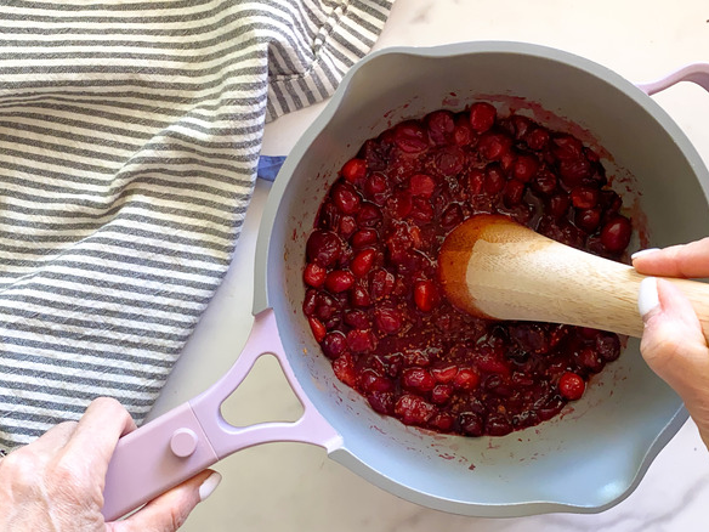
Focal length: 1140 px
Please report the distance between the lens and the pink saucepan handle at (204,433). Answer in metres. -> 0.488 m
